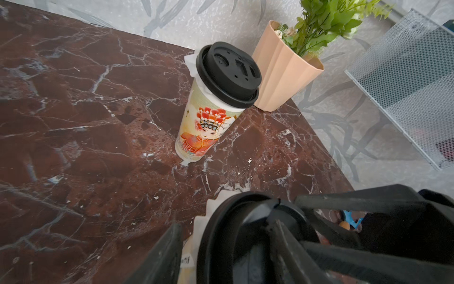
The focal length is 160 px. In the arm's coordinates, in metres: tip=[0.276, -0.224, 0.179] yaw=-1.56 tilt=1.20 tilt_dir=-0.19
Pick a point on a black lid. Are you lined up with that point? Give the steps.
Black lid: at (227, 69)
Going straight down, the gripper lands at: (226, 231)
Error right in the image ≈ -0.004 m
Error up in the image ≈ 0.150 m
Image right, in the arm's axes = (cos(yaw), sin(yaw)) = (cos(-1.56), sin(-1.56)) = (0.011, -1.000)
Image up, in the arm's axes = (-sin(yaw), cos(yaw)) = (1.000, 0.011)
Move = error right × image right + error up × image up = -0.004 × (0.011, -1.000) + 0.150 × (1.000, 0.011) = (0.150, 0.006) m
New position = tip + move = (0.276, -0.224) + (0.150, 0.006) = (0.426, -0.218) m
Distance to move = √(0.150² + 0.006²) = 0.150 m
Lined up (within 0.02 m)? 0.150 ≥ 0.02, so no
